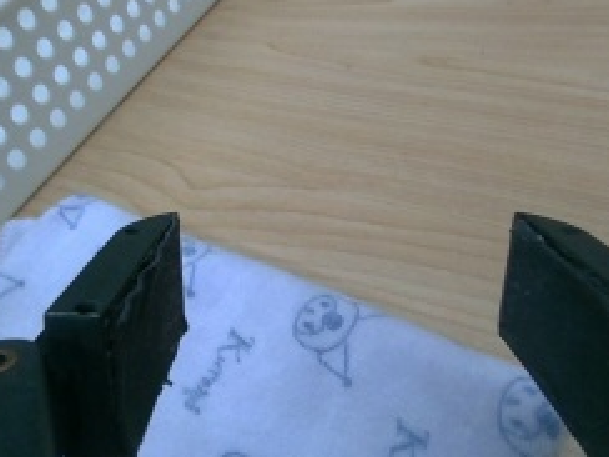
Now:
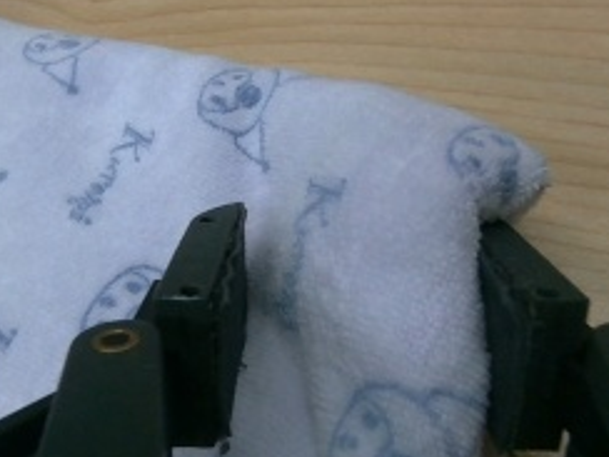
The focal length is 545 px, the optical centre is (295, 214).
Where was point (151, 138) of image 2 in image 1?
[250, 344]
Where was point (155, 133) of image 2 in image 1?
[255, 340]
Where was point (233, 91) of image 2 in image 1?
[320, 317]
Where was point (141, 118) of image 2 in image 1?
[243, 325]
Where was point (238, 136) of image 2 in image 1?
[322, 352]
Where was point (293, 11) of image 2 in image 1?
[355, 223]
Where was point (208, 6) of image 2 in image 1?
[286, 207]
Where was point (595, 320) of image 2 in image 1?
on the gripper
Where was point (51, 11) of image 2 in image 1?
[156, 191]
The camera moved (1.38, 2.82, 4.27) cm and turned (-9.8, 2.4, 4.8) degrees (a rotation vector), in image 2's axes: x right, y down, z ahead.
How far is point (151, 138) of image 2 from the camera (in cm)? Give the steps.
Same point in image 1: (250, 344)
Lens distortion: small
Without the rotation = (250, 344) rotated by (9.8, -2.4, -4.8) degrees = (235, 253)
Parallax in y = 253 − 138 = 115 px
Pixels from centre = 253 − 214 = 39 px
Depth = (focal length × move down − pixels from centre × move ahead) / parallax = (545 × 2.82 − 39 × 4.27) / 115 = (1536.9 − 166.53) / 115 = 1370.37 / 115 = 11.9 cm
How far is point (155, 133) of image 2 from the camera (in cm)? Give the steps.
Same point in image 1: (255, 340)
Lens distortion: small
Without the rotation = (255, 340) rotated by (9.8, -2.4, -4.8) degrees = (240, 249)
Parallax in y = 249 − 133 = 116 px
Pixels from centre = 249 − 214 = 35 px
Depth = (focal length × move down − pixels from centre × move ahead) / parallax = (545 × 2.82 − 35 × 4.27) / 116 = (1536.9 − 149.45) / 116 = 1387.45 / 116 = 12.0 cm
